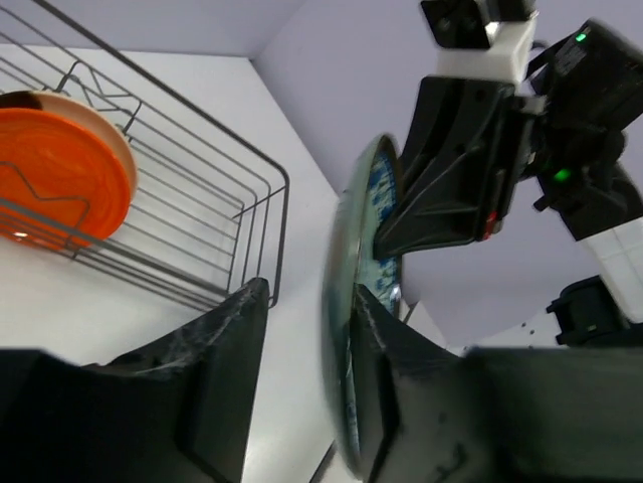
the spot at pixel (114,149) z-depth (centimetres) ... 39.3
the spot at pixel (238,180) z-depth (centimetres) ... 69.9
the spot at pixel (144,37) z-depth (centimetres) ... 64.5
the spot at pixel (308,461) z-depth (centimetres) ... 55.0
